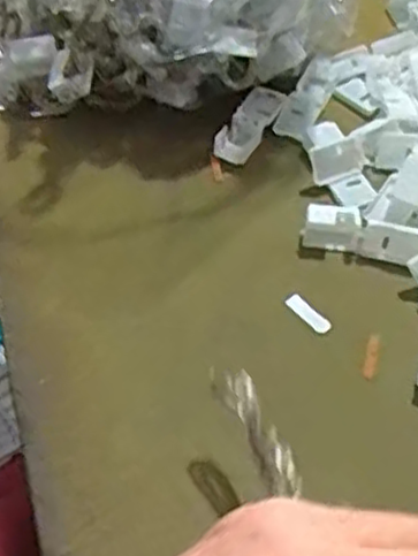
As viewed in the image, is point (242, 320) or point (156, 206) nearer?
point (242, 320)

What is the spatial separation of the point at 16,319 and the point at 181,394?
0.276 feet

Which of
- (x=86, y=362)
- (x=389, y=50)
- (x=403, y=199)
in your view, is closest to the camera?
(x=86, y=362)

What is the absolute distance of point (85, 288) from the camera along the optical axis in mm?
382

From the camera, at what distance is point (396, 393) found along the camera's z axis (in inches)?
13.93

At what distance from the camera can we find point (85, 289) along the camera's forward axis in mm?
382

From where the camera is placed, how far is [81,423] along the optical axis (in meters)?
0.339

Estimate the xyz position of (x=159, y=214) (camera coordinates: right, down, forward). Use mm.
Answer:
(-25, -32, 411)

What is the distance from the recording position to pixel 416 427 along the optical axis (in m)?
0.348

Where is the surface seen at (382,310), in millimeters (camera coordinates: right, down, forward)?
(77, 14, 376)

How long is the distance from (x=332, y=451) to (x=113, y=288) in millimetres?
120

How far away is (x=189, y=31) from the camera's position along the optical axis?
37.4cm

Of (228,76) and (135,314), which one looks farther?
(228,76)

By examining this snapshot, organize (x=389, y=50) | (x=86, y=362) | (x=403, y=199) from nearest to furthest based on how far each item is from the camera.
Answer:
(x=86, y=362)
(x=403, y=199)
(x=389, y=50)

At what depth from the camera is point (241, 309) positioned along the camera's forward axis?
37.5 centimetres

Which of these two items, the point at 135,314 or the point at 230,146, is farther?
the point at 230,146

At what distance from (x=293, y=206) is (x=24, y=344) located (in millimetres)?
147

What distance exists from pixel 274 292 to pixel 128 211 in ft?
0.281

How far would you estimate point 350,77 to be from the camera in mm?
467

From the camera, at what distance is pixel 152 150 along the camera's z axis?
1.413 ft

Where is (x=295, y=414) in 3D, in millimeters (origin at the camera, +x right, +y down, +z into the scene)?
(35, 56, 349)

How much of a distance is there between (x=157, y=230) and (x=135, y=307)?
49mm

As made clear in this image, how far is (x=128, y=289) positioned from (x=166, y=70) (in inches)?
5.03
